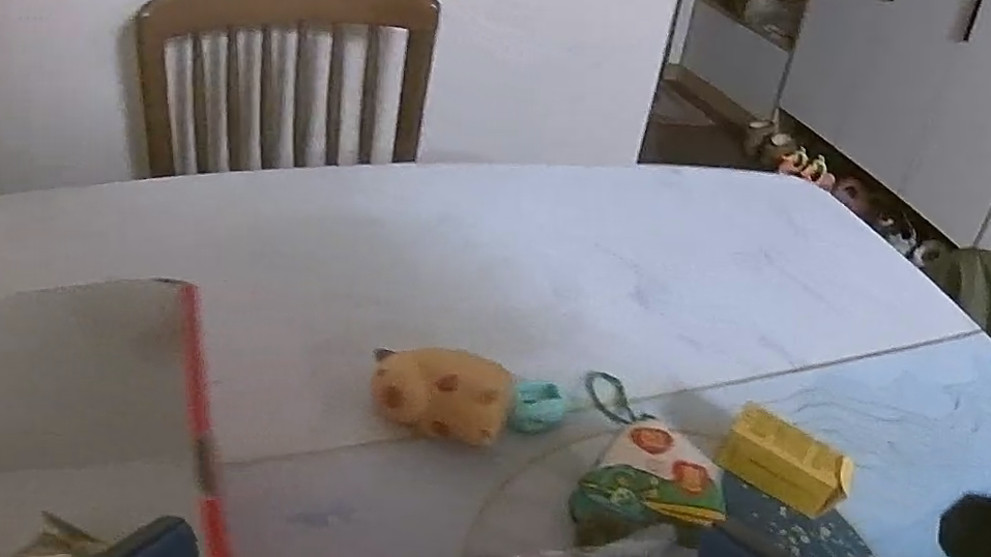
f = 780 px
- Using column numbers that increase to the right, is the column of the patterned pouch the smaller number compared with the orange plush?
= no
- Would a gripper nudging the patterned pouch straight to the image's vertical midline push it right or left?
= left
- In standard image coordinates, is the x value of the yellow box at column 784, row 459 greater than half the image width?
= yes
